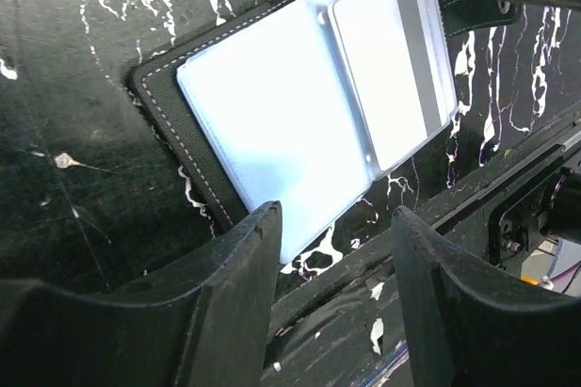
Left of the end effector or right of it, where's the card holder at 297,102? Left.
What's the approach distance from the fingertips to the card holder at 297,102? 0.044 meters.
